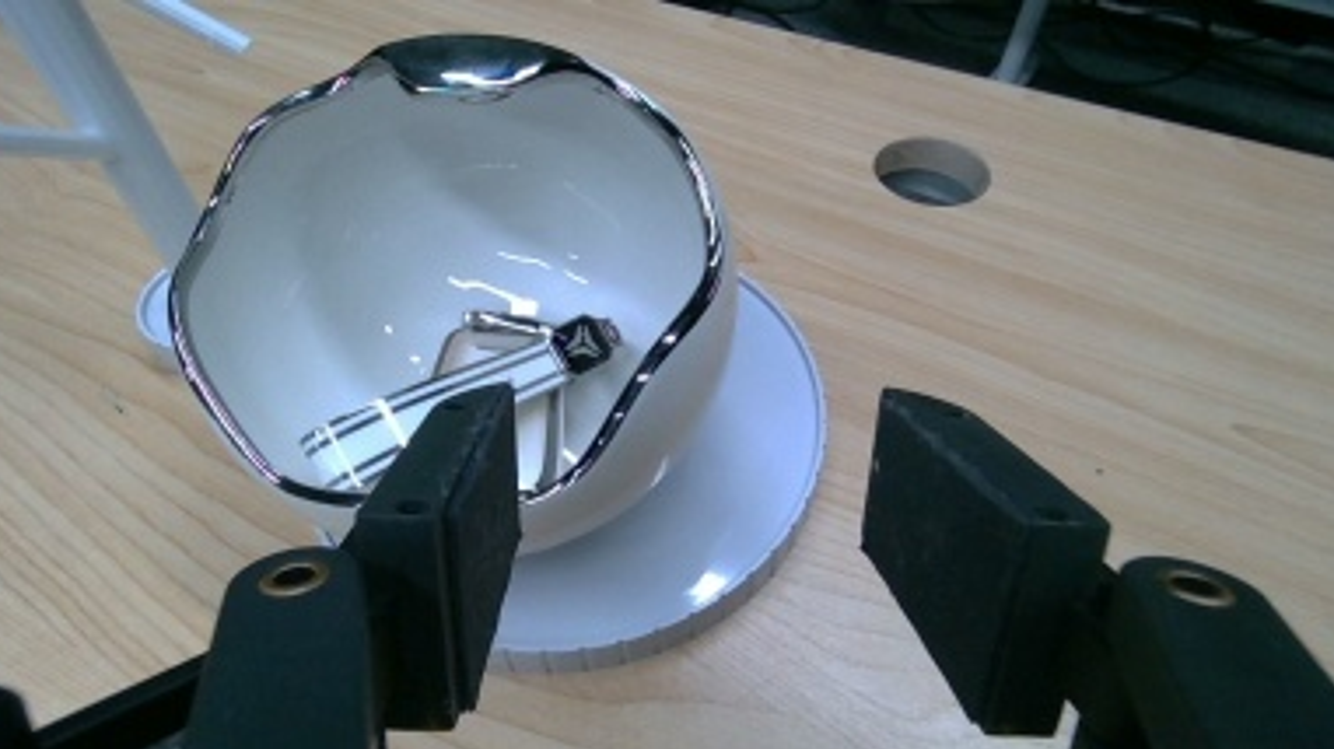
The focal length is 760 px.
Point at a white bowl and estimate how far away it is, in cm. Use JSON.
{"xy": [418, 211], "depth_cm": 22.7}
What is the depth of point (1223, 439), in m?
0.245
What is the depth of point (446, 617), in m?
0.074
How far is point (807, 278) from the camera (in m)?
0.295
